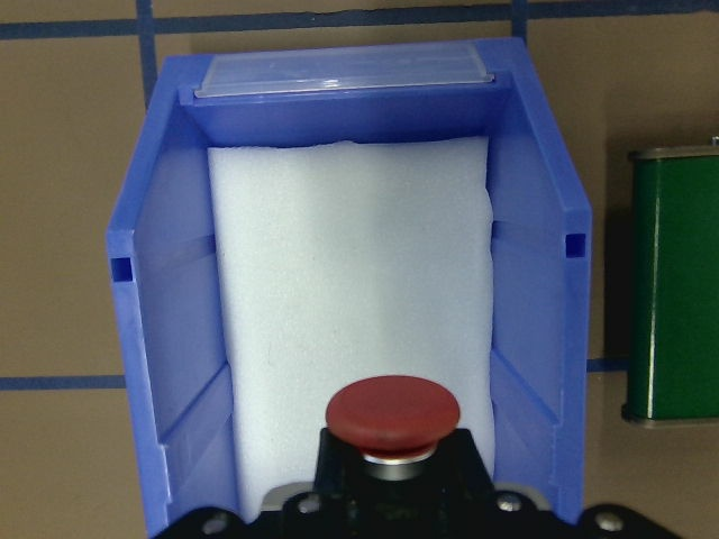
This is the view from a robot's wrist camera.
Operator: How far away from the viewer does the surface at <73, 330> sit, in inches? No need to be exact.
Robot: About 14 in
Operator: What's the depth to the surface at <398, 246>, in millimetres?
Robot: About 324 mm
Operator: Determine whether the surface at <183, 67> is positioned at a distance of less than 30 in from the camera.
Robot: Yes
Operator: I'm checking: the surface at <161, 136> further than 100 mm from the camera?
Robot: Yes
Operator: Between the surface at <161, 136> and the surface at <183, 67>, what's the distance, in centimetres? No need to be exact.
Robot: About 6 cm
